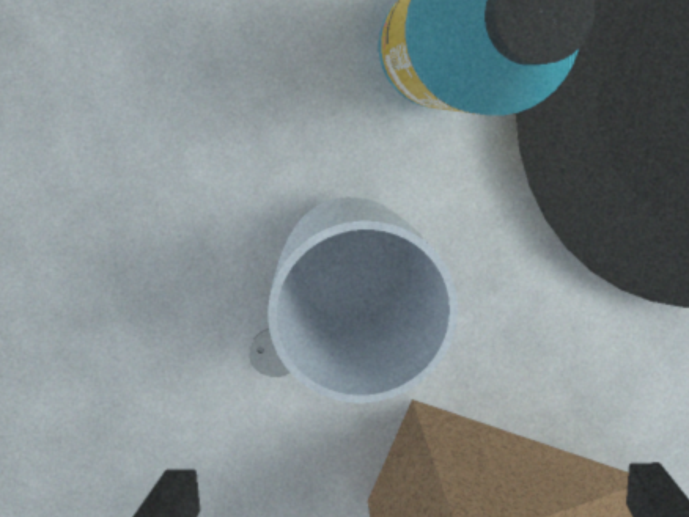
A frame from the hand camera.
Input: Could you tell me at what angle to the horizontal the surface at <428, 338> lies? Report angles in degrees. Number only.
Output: 89
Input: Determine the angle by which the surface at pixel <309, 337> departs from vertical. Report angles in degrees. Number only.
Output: 2
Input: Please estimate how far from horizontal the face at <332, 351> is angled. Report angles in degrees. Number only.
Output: 88
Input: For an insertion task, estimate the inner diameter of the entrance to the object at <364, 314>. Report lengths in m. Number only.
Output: 0.073
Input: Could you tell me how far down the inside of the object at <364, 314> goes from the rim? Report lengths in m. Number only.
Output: 0.096
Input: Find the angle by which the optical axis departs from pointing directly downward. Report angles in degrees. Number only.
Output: 14
